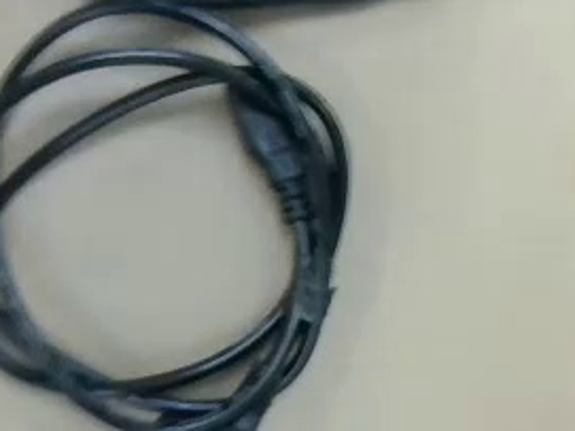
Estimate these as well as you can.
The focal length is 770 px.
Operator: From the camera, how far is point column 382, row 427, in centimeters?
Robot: ~30 centimeters
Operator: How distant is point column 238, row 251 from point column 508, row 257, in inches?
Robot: ~4 inches
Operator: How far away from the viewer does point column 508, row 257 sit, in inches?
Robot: ~12 inches
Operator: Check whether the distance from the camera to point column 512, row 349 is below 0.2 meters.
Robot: No
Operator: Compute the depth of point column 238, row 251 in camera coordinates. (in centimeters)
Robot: ~30 centimeters
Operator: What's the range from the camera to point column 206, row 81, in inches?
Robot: ~12 inches
